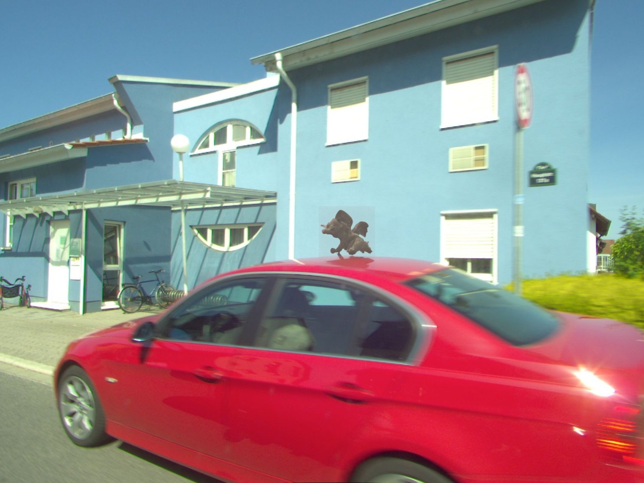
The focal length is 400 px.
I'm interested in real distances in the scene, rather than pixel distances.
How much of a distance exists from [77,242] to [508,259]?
9774 millimetres

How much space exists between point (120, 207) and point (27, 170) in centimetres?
334

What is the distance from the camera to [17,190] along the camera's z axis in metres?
12.3

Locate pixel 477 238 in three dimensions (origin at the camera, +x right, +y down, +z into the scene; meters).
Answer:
(2.77, -0.04, 6.98)

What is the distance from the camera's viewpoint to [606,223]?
2876cm

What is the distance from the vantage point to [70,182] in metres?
10.3

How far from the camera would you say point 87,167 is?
9.87 meters

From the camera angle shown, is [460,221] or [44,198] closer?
[460,221]

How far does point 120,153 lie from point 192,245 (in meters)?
2.97

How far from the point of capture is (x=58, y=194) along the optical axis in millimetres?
8640

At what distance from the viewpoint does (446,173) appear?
7.27 metres

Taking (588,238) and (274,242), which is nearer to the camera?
(588,238)

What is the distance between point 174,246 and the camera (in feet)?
38.9

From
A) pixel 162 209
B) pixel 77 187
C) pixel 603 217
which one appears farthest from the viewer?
pixel 603 217

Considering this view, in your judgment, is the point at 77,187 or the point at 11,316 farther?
the point at 77,187

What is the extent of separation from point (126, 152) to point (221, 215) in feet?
9.77

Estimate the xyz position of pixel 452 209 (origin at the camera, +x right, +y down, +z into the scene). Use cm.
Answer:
(238, -56, 714)

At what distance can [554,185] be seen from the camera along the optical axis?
631cm

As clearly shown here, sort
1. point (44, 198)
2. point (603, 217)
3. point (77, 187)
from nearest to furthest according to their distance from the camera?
point (44, 198)
point (77, 187)
point (603, 217)

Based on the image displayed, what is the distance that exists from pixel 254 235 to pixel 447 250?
5.18 m

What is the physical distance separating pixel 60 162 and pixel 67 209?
1371 mm

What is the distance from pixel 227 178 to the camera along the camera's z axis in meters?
11.5

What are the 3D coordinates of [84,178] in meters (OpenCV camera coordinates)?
(-5.85, -1.47, 9.89)
